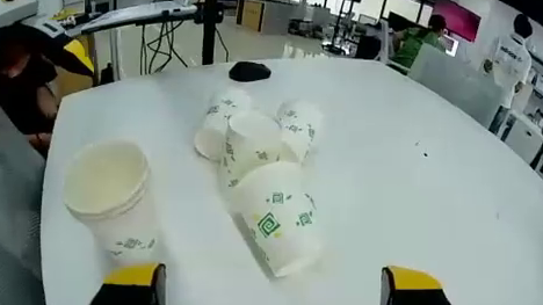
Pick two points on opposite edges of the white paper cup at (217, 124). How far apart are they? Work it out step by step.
True size ≈ 10.3 cm
Edge pixels: (200, 154), (240, 89)
Size in the image = √((240 - 200)² + (154 - 89)²) = 76 px
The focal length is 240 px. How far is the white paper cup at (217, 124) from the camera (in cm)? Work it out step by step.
Distance from the camera = focal length × true size / size in the image = 240 × 10.3 / 76 = 32.5 cm
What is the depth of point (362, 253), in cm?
23.4
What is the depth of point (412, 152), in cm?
41.9
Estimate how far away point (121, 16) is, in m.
0.413
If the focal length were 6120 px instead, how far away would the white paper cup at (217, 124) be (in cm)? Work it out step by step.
Distance from the camera = focal length × true size / size in the image = 6120 × 10.3 / 76 = 829.4 cm
